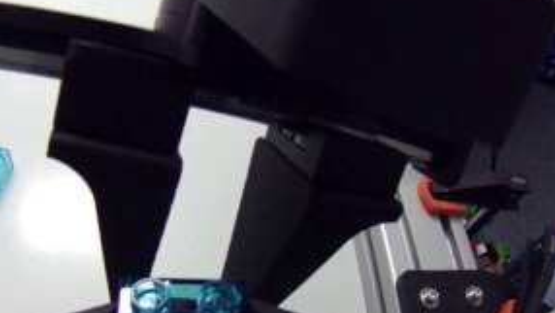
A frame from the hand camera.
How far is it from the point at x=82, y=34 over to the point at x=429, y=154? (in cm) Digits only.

11

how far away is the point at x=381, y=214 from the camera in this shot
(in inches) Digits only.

5

